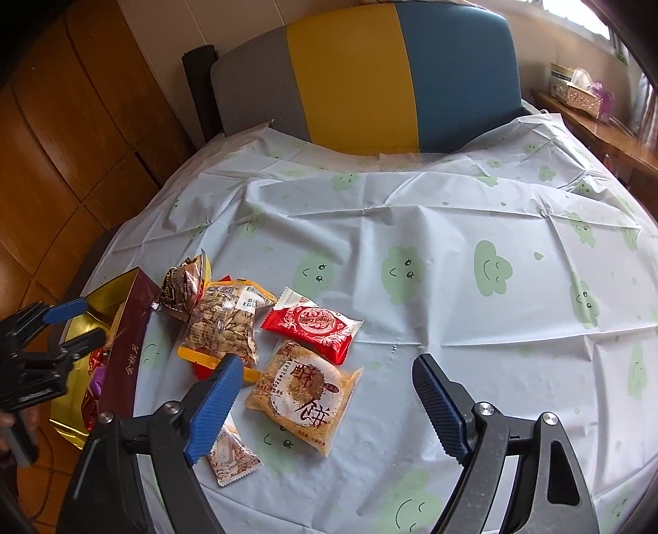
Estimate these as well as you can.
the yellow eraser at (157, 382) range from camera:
No yellow eraser in this image
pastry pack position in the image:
(304, 390)
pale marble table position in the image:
Not visible
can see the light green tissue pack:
No
